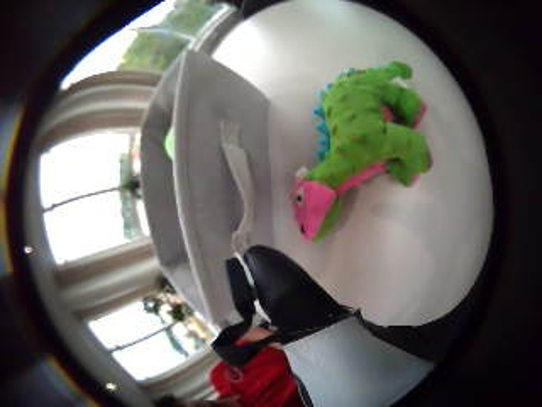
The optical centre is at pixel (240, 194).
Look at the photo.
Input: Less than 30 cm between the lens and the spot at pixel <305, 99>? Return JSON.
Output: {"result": true}
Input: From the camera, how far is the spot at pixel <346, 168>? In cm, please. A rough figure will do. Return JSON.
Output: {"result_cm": 11}
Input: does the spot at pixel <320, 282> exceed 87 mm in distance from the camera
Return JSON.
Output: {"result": true}
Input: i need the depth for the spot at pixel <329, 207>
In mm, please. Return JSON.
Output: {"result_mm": 135}
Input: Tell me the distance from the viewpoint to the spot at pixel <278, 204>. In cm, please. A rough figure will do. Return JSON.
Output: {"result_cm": 22}
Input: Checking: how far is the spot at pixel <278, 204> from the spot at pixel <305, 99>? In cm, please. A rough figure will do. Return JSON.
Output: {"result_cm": 18}
